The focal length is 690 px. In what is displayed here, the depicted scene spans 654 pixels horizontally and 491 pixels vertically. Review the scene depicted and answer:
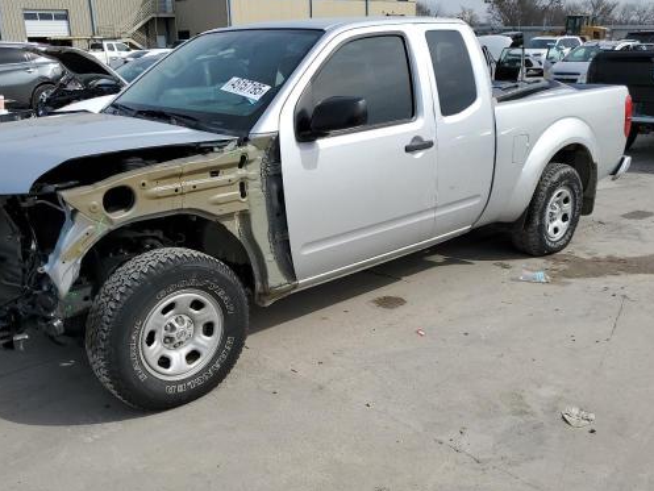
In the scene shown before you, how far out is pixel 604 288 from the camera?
5.19m

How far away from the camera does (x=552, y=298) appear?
5018mm

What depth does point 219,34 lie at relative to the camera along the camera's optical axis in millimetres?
4747

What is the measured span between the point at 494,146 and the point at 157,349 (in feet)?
9.35

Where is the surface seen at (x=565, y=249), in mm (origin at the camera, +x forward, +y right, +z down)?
(6171, 2126, 37)

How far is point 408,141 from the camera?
4288mm

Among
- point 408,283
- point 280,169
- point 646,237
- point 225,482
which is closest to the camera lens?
point 225,482

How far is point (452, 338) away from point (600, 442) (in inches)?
49.8

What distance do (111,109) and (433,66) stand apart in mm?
2139

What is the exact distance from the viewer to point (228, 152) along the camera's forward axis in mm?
3474

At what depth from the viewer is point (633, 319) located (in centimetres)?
462

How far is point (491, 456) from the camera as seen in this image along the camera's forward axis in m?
3.14

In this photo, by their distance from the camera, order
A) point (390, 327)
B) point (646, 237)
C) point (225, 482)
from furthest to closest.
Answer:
point (646, 237) → point (390, 327) → point (225, 482)

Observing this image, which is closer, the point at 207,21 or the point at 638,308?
the point at 638,308

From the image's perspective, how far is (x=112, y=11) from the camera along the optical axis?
50.8m

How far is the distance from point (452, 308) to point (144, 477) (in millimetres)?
2561

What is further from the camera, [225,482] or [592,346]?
[592,346]

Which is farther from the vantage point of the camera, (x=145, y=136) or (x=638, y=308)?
(x=638, y=308)

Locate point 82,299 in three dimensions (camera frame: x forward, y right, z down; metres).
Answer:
(3.25, -1.17, 0.26)

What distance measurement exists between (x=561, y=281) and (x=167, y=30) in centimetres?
5603

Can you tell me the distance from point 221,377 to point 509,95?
3.35 m

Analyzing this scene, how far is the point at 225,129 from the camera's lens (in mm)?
3706

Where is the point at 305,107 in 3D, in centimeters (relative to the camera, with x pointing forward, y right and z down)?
(380, -12, -76)
